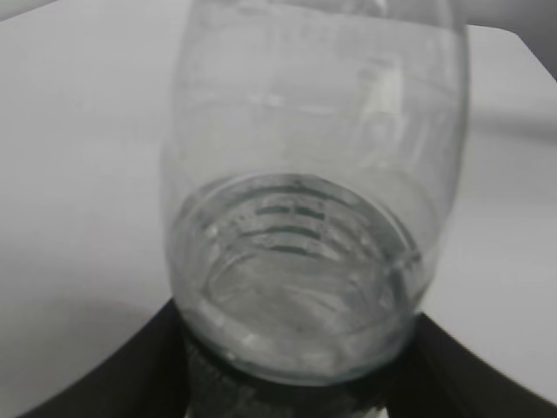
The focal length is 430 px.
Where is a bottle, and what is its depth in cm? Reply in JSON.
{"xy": [314, 150], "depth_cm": 31.0}
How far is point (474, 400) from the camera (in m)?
0.069
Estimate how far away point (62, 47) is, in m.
0.435
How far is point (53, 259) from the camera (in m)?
0.208
